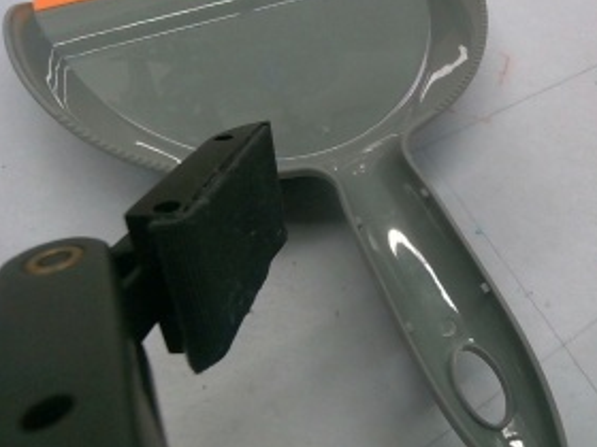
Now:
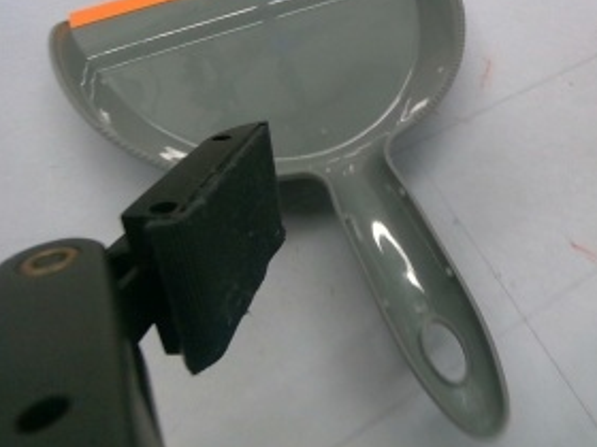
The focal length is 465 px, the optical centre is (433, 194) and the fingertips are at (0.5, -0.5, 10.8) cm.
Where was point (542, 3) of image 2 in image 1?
out of view
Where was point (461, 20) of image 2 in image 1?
[482, 11]
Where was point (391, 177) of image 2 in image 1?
[410, 176]
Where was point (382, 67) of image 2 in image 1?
[389, 61]
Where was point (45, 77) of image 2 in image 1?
[0, 65]
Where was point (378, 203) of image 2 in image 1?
[395, 205]
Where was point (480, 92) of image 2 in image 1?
[500, 90]
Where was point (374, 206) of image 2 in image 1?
[391, 209]
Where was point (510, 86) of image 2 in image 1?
[532, 84]
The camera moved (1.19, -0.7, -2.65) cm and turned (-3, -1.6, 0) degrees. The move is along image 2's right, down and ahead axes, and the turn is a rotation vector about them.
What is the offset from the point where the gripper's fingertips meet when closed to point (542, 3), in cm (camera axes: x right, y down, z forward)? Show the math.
In image 1: out of view, so can't triangulate
Depth ≈ 26.1 cm
Right of the camera = (x − centre x) × depth ÷ focal length = (542 − 433) × 26.1 ÷ 465 = 6.1 cm
Down from the camera = (y − centre y) × depth ÷ focal length = (3 − 194) × 26.1 ÷ 465 = -10.7 cm
From the fingertips = (right, down, depth) − fingertips = (6.1, -10.7, 26.1) − (0.5, -0.5, 10.8) = (5.6, -10.2, 15.3) cm
If I closed now, would that point be between the fingertips? no
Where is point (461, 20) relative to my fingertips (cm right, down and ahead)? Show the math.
In image 1: (482, 11)
Lens distortion: small
With the camera's turn undone = (482, 11) rotated by (3, 1.6, 0) degrees = (496, -18)
Disparity in y = -18 − 20 = -38 px
Pixels from centre = -18 − 194 = -212 px
Depth = (focal length × move down − pixels from centre × move ahead) ÷ disparity = (465 × (-0.7) − (-212) × (-2.65)) ÷ (-38) = (-325.5 − 561.8) ÷ (-38) = -887.3 ÷ (-38) = 23.3 cm
Right of the camera = (x − centre x) × depth ÷ focal length = (461 − 433) × 23.3 ÷ 465 = 1.4 cm
Down from the camera = (y − centre y) × depth ÷ focal length = (20 − 194) × 23.3 ÷ 465 = -8.7 cm
From the fingertips = (right, down, depth) − fingertips = (1.4, -8.7, 23.3) − (0.5, -0.5, 10.8) = (0.9, -8.2, 12.5) cm
If I closed now, would that point be between the fingertips? no
